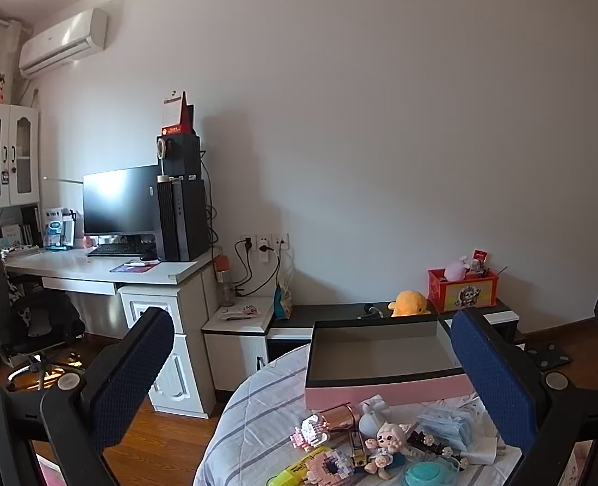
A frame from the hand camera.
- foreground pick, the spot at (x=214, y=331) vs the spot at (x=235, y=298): spot at (x=214, y=331)
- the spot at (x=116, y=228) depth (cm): 164
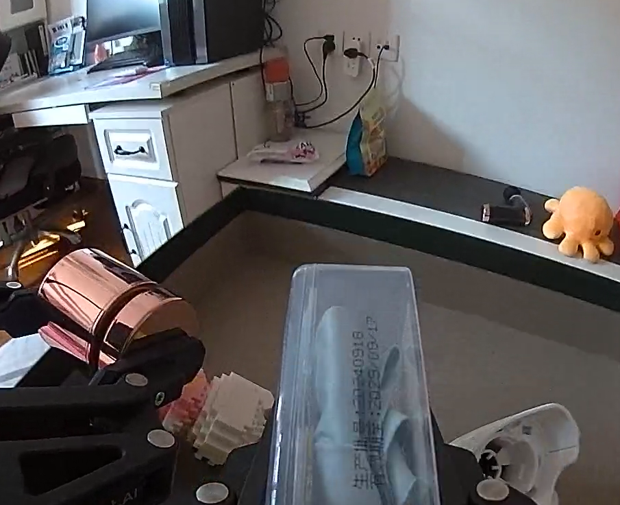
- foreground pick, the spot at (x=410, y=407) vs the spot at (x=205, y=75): spot at (x=410, y=407)
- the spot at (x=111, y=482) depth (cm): 7
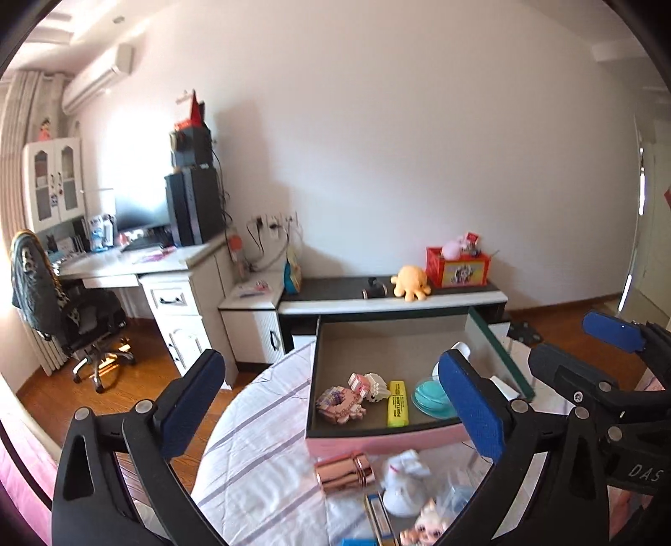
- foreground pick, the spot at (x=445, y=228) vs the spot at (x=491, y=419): spot at (x=491, y=419)
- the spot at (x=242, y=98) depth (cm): 112
